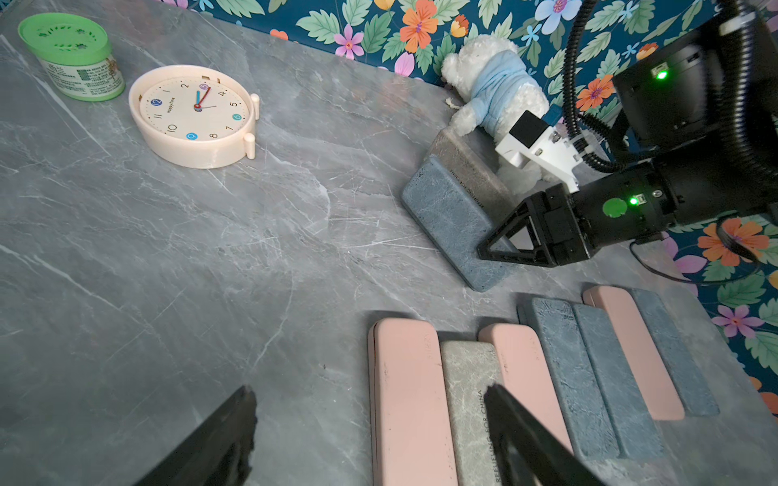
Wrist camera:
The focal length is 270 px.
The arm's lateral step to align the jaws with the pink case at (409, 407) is 28 mm to the right.
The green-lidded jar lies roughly 443 mm from the fingertips.
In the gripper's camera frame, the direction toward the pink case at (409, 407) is down.
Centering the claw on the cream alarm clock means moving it 209 mm to the left and 72 mm up.
